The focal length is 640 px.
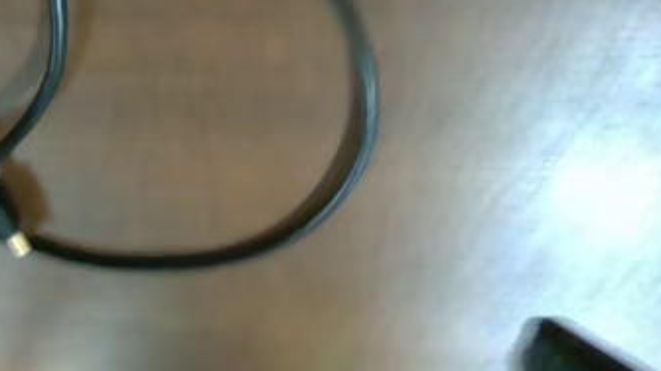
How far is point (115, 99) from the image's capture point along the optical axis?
0.222 metres

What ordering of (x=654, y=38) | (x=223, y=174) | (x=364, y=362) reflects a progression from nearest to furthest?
(x=654, y=38) < (x=223, y=174) < (x=364, y=362)

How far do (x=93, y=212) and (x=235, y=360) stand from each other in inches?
4.46

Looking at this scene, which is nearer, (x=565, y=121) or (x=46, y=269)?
(x=565, y=121)

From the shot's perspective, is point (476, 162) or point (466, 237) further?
point (466, 237)

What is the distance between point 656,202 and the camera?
0.242 m

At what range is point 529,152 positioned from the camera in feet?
0.753

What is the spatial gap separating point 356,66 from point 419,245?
0.282 ft

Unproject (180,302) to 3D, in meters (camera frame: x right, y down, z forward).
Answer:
(-0.071, 0.055, 0.299)

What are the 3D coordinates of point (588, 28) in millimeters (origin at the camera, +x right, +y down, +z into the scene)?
(74, -46, 198)

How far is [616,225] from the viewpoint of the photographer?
25.1 centimetres

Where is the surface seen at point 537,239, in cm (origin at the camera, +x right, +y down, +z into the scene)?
(7.6, 2.0, 25.8)

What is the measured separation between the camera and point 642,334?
0.290m

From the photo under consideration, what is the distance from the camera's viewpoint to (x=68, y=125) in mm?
230

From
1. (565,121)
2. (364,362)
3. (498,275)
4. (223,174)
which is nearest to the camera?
(565,121)

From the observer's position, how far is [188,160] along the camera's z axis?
0.240m

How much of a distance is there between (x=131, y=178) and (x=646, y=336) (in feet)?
0.721

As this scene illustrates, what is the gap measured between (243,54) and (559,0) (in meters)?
0.095

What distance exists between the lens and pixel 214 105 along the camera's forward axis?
0.222 metres

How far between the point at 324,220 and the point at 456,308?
74 millimetres

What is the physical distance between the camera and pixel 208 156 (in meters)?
0.238

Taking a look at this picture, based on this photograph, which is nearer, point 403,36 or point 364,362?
point 403,36
